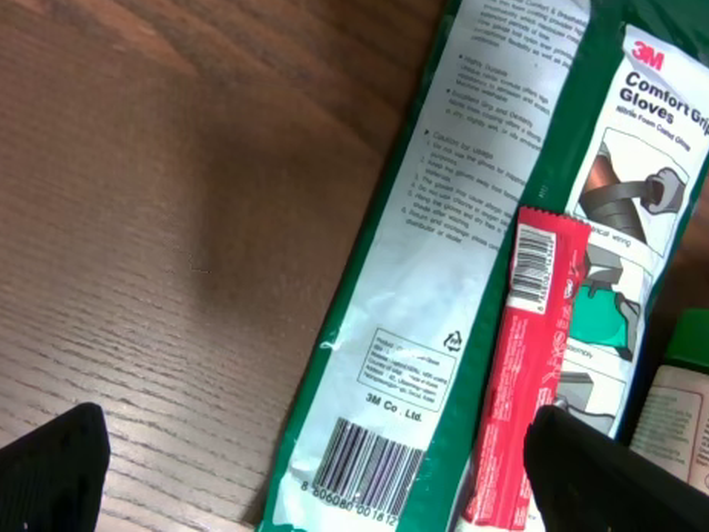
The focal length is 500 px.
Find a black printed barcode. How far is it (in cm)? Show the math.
Location: (368, 468)
Edge pixels: (325, 452), (411, 487)
Apparent size = sqrt((411 - 325)^2 + (487 - 452)^2) = 93 px
Real size: about 3.5 cm
Depth = focal length * real size / apparent size = 500 * 3.5 / 93 = 18.8 cm
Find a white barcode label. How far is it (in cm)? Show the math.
Location: (535, 241)
Edge pixels: (526, 310), (537, 229)
Apparent size = sqrt((537 - 526)^2 + (310 - 229)^2) = 82 px
Real size: about 3.2 cm
Depth = focal length * real size / apparent size = 500 * 3.2 / 82 = 19.5 cm
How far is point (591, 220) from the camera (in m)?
0.200
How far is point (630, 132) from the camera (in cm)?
20.3
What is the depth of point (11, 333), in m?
0.186
